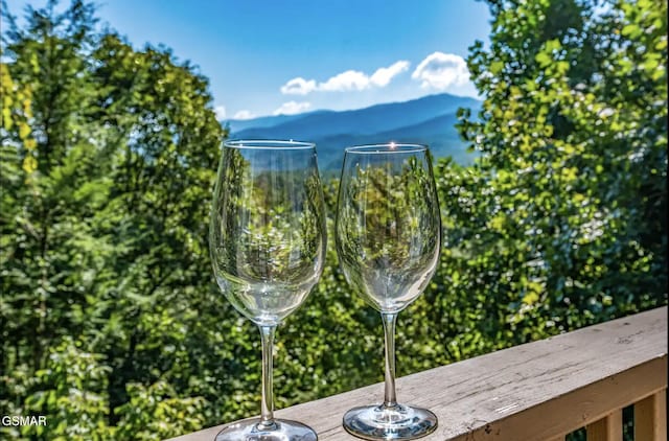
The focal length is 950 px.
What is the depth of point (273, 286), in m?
0.672
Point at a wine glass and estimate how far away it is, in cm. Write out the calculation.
Pixel: (388, 260)
Opposite edges: (388, 145), (390, 438)
Span in pixels = sqrt((390 - 388)^2 + (438 - 145)^2) = 293 px
True span: about 21.7 cm
Distance from the camera = focal length * true span / span in pixels = 950 * 21.7 / 293 = 70.4 cm
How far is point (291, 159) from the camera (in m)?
0.675
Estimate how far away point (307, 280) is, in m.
0.684
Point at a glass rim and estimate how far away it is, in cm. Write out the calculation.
Pixel: (268, 144)
Opposite edges: (223, 143), (315, 145)
Span in pixels = sqrt((315 - 223)^2 + (145 - 143)^2) = 92 px
True span: about 6.8 cm
Distance from the camera = focal length * true span / span in pixels = 950 * 6.8 / 92 = 70.2 cm
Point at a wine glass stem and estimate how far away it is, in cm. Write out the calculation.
Pixel: (267, 378)
Opposite edges: (267, 428), (268, 326)
Span in pixels = sqrt((268 - 267)^2 + (428 - 326)^2) = 102 px
True span: about 7.5 cm
Distance from the camera = focal length * true span / span in pixels = 950 * 7.5 / 102 = 69.9 cm
